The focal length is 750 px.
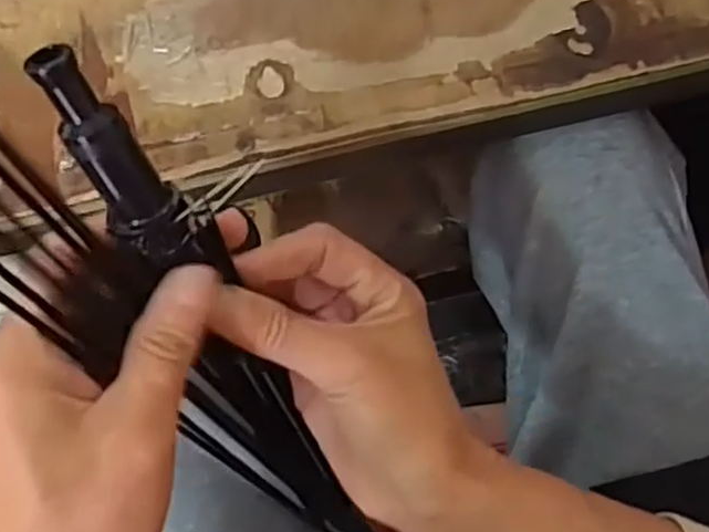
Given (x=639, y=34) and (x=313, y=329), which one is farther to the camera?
(x=639, y=34)

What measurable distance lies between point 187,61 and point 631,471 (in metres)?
0.337

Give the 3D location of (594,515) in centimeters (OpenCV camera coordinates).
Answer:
(9.9, 10.2, 30.6)

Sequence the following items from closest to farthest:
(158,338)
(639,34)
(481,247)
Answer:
1. (158,338)
2. (639,34)
3. (481,247)

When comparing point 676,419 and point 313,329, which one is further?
point 676,419

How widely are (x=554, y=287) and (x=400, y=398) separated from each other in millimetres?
183

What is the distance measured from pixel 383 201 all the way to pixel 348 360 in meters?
0.835

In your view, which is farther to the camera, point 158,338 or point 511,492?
point 511,492

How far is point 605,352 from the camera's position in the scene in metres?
0.424

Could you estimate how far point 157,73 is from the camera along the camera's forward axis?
0.411 m

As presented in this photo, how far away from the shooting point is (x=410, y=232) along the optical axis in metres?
1.117

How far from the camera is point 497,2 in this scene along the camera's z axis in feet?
1.289

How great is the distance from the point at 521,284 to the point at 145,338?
0.845 feet

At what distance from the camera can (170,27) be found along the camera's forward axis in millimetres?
416

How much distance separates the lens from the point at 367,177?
1.109 m

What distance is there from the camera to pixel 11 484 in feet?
0.805

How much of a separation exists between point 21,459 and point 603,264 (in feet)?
0.990

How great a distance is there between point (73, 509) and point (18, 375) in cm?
4.3

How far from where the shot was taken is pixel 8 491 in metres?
0.246

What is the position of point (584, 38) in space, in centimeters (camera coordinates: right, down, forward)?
(12.2, -12.1, 37.8)

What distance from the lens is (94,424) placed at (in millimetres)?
252

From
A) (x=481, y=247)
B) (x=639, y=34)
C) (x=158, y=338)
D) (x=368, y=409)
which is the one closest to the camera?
(x=158, y=338)

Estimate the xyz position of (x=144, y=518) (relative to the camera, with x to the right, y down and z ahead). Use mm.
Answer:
(-64, 77, 252)
